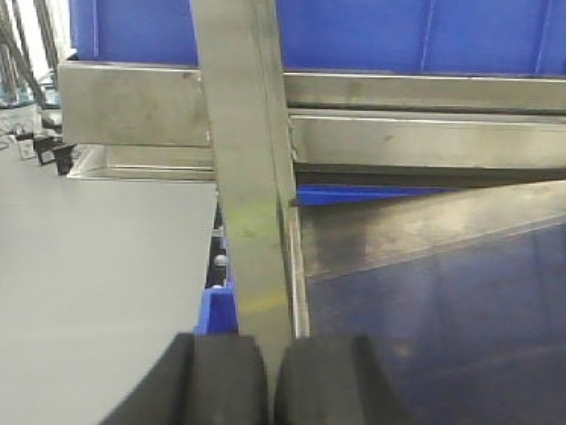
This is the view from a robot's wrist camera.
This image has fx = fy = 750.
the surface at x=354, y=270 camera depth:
49.5 cm
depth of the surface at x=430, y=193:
63.5 cm
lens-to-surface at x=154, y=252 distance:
236.0 cm
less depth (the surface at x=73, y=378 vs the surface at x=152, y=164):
the surface at x=152, y=164
